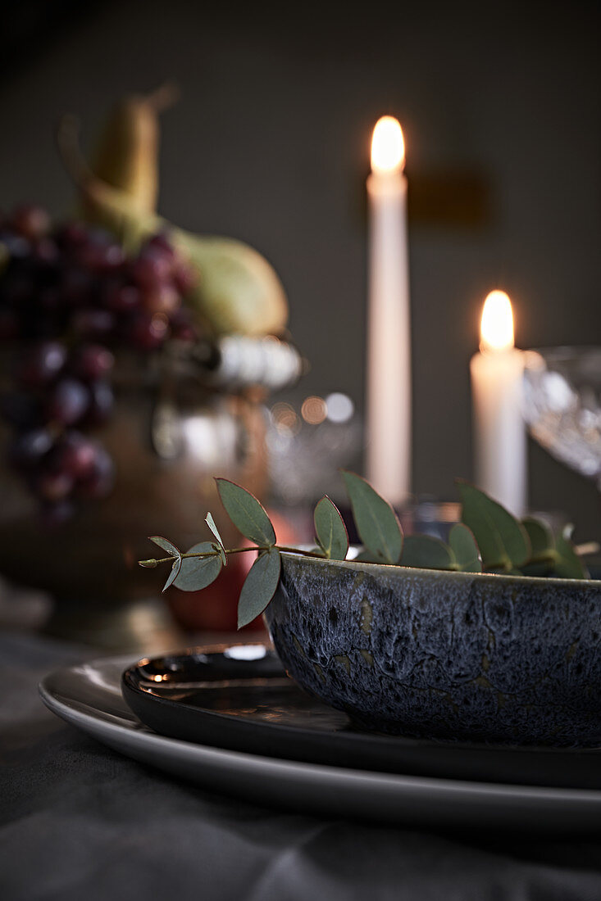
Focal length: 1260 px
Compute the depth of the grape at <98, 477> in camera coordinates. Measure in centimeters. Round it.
52 centimetres
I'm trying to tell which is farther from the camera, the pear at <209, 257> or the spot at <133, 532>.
the pear at <209, 257>
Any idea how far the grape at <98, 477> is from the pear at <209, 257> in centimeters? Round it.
16 centimetres
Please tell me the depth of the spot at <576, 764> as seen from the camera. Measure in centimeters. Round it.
24 centimetres
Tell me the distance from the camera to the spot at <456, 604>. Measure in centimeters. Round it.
26 centimetres
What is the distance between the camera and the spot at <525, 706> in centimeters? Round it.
26 centimetres
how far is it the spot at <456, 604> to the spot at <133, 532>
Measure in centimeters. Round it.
29 centimetres
